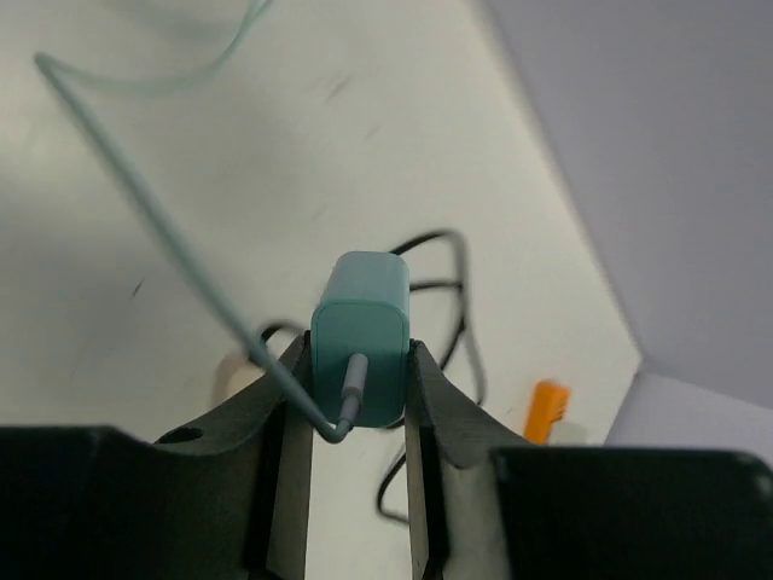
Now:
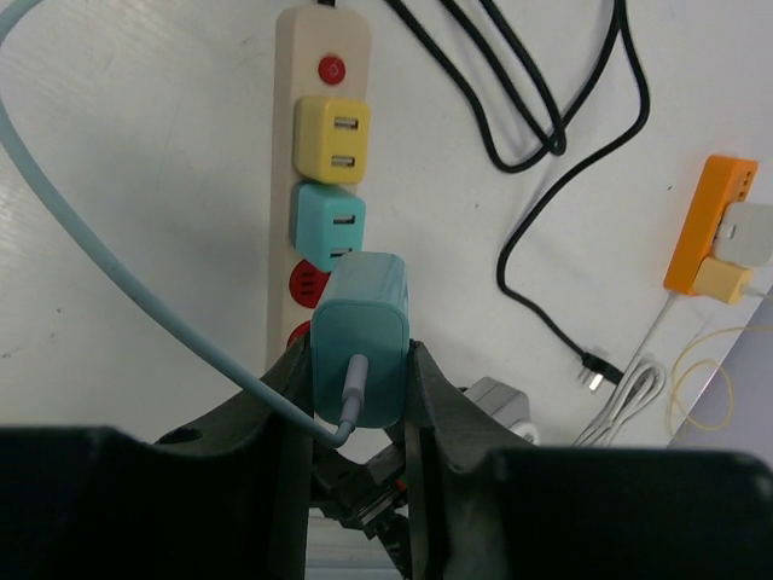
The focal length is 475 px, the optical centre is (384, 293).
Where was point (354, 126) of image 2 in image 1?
hidden
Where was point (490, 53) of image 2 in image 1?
hidden
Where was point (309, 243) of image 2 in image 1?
hidden
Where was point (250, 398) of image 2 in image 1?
on the gripper
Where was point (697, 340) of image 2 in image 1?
hidden
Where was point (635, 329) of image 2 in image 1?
hidden
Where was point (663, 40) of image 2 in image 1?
[496, 319]
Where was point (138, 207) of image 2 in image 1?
hidden
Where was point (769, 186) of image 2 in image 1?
[582, 393]
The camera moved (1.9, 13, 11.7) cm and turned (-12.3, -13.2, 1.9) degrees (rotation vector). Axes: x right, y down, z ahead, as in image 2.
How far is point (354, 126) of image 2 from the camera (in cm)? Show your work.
Match in image 1: hidden, so can't triangulate
Depth ≈ 23.9 cm
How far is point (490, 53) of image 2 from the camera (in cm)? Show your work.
Match in image 1: hidden, so can't triangulate
Depth ≈ 33.3 cm
